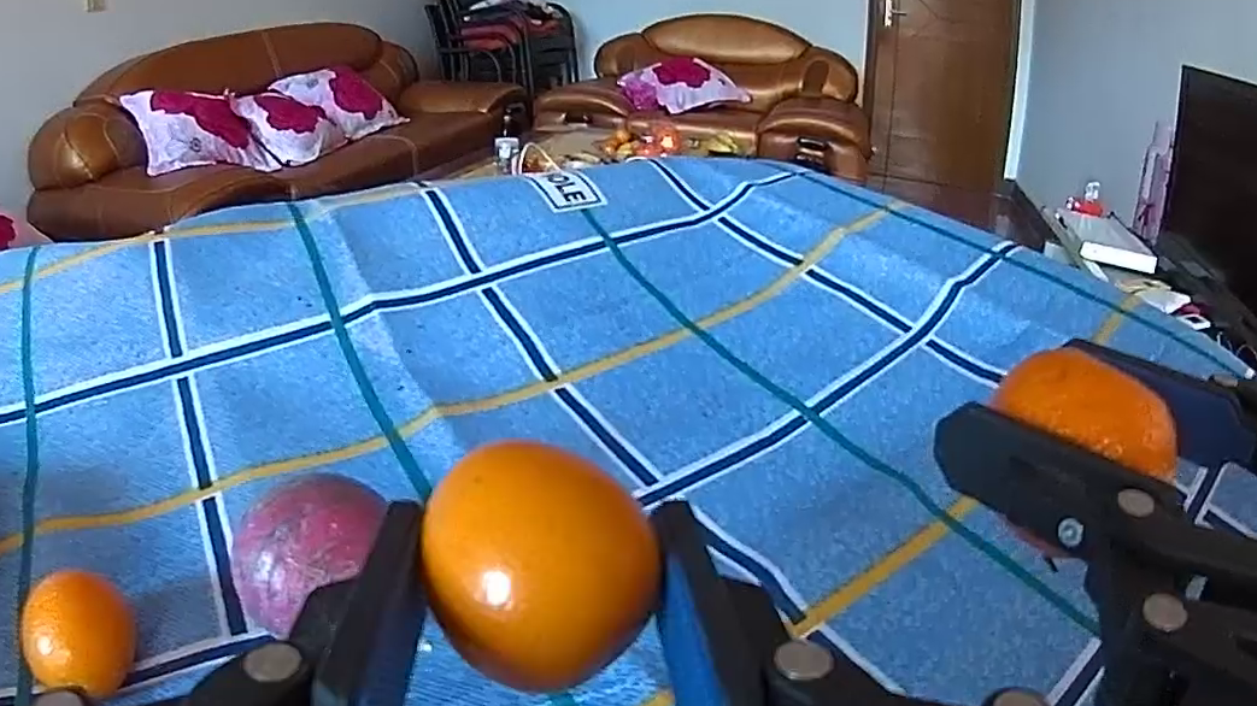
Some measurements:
1. If the orange near [535, 553] were nudged slightly to the left in the image, would the gap between it and the purple round fruit near [307, 536] in the photo shrink?
yes
2. To tow the orange near [535, 553] over to the purple round fruit near [307, 536], which way should the robot drag it, right or left?
left
3. If the purple round fruit near [307, 536] were perfectly sharp in this shot, would any blur on the orange near [535, 553] come from it being behind the focus or in front of the focus?
in front of the focus
